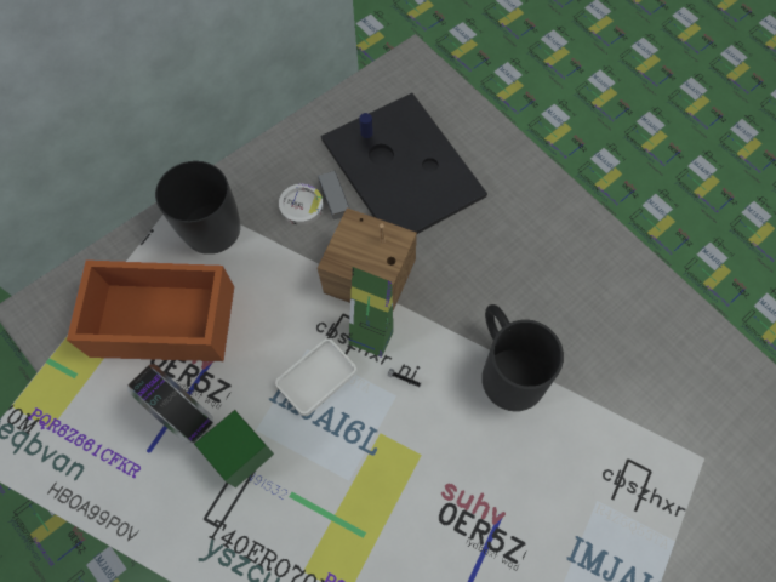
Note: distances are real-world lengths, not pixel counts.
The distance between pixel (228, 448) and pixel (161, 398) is 3 inches.
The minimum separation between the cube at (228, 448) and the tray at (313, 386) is 2 inches.
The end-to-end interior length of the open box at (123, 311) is 5 inches.
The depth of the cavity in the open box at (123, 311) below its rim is 2 inches.
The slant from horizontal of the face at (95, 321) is 89 degrees.
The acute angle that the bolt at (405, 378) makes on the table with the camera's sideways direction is 24 degrees.
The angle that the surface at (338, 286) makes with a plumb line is 0 degrees.
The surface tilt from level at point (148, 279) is 90 degrees.
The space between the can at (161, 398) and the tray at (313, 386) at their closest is 3 inches.
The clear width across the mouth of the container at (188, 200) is 3 inches.
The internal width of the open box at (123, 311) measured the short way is 3 inches.
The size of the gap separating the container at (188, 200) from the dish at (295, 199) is 2 inches.
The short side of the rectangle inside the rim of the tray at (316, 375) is 2 inches.
